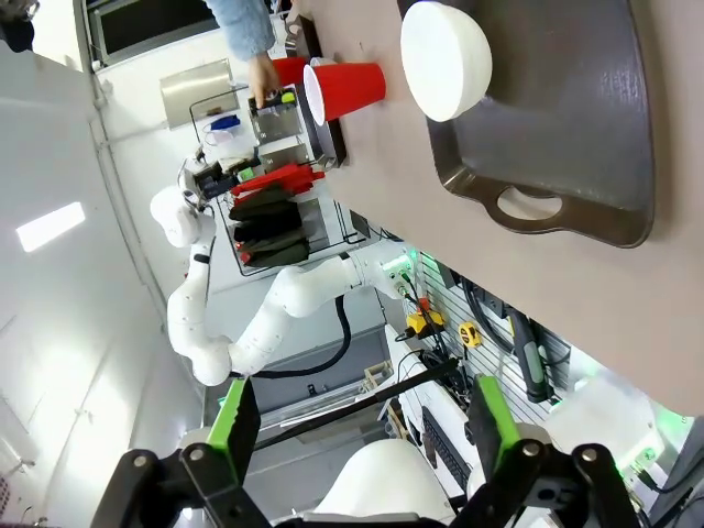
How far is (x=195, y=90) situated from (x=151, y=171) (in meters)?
0.909

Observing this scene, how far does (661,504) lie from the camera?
363mm

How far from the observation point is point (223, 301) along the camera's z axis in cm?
443.3

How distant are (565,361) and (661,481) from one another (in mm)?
262

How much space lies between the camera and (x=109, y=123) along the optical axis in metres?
3.232

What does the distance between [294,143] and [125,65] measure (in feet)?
6.413

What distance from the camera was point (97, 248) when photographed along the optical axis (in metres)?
2.783

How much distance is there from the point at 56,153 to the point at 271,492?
3.820m

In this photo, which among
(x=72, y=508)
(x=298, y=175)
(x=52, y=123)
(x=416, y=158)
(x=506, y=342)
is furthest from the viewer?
(x=298, y=175)

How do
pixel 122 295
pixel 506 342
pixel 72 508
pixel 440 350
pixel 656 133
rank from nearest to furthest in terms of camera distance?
pixel 656 133 < pixel 506 342 < pixel 440 350 < pixel 72 508 < pixel 122 295

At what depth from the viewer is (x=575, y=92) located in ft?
0.784

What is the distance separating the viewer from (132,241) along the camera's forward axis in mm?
3521

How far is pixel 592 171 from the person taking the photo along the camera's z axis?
0.839 ft

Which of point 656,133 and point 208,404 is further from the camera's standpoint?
point 208,404

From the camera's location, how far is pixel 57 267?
6.986 ft

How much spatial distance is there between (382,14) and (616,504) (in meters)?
0.580

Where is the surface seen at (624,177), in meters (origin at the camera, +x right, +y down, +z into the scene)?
(0.184, -0.066, 0.227)

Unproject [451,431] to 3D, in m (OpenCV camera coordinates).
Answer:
(0.274, 0.464, 1.081)

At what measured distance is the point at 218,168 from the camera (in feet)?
3.259

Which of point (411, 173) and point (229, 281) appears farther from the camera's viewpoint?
point (229, 281)

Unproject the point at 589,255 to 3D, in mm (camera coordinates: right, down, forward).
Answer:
(191, -14, 292)

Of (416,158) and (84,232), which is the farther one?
(84,232)

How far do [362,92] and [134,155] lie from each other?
3.750 metres
